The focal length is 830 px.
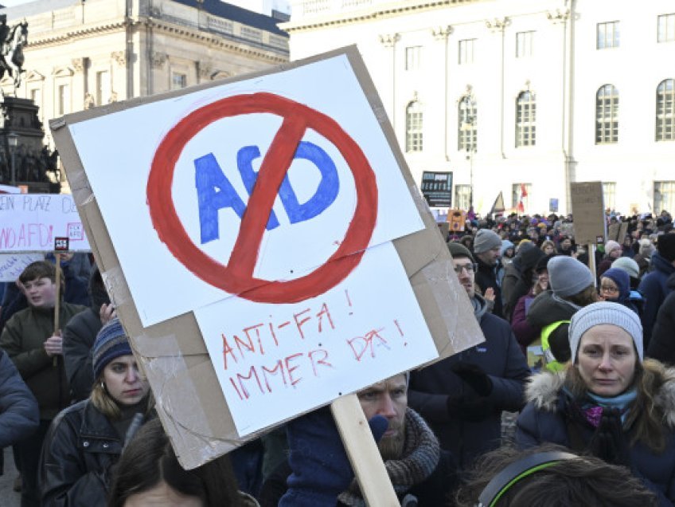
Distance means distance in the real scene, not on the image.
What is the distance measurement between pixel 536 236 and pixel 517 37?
94.7 ft

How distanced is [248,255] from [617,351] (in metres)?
1.36

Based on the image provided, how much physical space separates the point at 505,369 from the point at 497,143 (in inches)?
1564

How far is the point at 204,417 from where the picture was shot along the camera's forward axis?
66.1 inches

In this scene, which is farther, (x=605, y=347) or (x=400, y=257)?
(x=605, y=347)

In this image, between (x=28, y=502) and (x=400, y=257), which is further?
(x=28, y=502)

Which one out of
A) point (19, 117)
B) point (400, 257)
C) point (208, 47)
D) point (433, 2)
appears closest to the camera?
point (400, 257)

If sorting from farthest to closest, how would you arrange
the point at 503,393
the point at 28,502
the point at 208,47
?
1. the point at 208,47
2. the point at 28,502
3. the point at 503,393

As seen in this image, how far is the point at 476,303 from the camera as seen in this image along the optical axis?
389 cm

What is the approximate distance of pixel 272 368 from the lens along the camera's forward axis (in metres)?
1.75

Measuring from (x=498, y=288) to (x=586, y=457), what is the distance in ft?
20.7

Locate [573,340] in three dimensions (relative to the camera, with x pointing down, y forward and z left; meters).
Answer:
(0.29, 2.73, -0.78)

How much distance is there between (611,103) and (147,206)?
40967mm

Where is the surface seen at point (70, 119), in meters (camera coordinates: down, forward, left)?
(-0.29, 1.79, 0.58)

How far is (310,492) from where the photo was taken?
5.52 ft

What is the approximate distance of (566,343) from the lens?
379 centimetres

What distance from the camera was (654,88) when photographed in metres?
38.8

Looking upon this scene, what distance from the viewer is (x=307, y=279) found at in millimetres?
1838

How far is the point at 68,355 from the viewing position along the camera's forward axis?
421 centimetres

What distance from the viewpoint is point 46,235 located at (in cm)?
608

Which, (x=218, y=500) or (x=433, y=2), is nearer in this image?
(x=218, y=500)

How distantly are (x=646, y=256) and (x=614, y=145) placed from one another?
106ft

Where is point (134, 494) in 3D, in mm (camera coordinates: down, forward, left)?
(547, 1890, 462)
